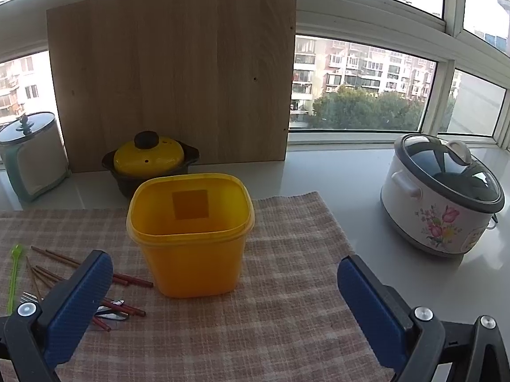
Which vertical line of a 3x3 composition grid lies farther from the floral rice cooker at 441,198: right or left? left
Taking horizontal pixel position as a number rising toward the right, does the yellow lid at 150,156 score higher than the floral rice cooker at 441,198? no
If every pixel's x is replaced by image width minus x, does the yellow lid at 150,156 then sit to the right or left of the green spoon at 17,250? left
Viewed in portrait after an anticlockwise quarter-turn, does the green spoon at 17,250 lie toward the bottom or top? bottom
